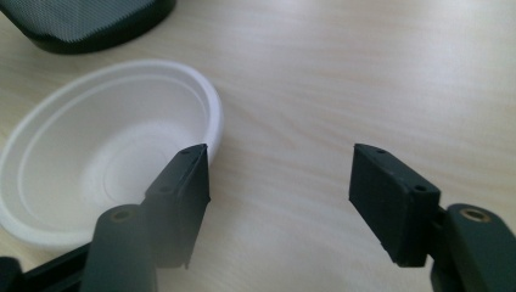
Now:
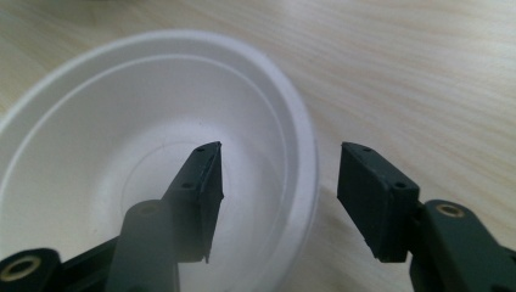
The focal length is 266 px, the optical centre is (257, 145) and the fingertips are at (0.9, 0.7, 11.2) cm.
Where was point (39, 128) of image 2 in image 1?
[36, 141]
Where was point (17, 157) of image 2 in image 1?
[24, 164]
